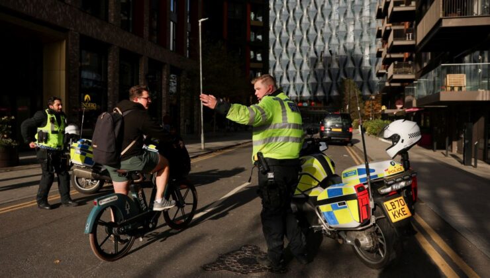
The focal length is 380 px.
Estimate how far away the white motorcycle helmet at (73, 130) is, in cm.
761.5
